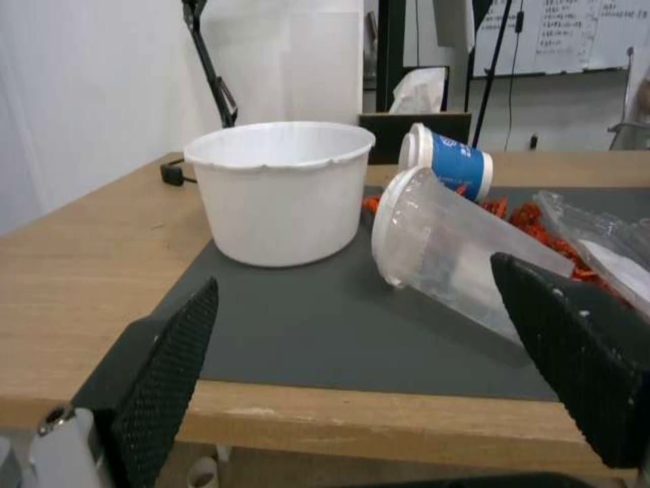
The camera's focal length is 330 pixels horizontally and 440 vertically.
Operator: What is the depth value of the spot at (320, 97)?
(A) 156.8 centimetres
(B) 73.1 centimetres
(C) 336.3 centimetres
Robot: B
Operator: How far from the camera would you say the white round bowl at (284, 190) is?
(A) 55.4 centimetres
(B) 10.4 centimetres
(C) 31.7 centimetres
(D) 18.1 centimetres
Robot: C
Operator: Given the white blue-labelled paper cup at (450, 162) and the spot at (102, 205), return the one farther from the camera.
(A) the white blue-labelled paper cup at (450, 162)
(B) the spot at (102, 205)
Robot: B
Operator: distance from camera to the spot at (66, 196)?
(A) 50.9 centimetres
(B) 27.9 centimetres
(C) 92.7 centimetres
Robot: C
Operator: The spot at (598, 278) — depth?
(A) 27.9 centimetres
(B) 17.2 centimetres
Robot: A
Operator: In this picture, how far from the camera is the spot at (201, 71)?
(A) 46.3 centimetres
(B) 78.7 centimetres
Robot: B
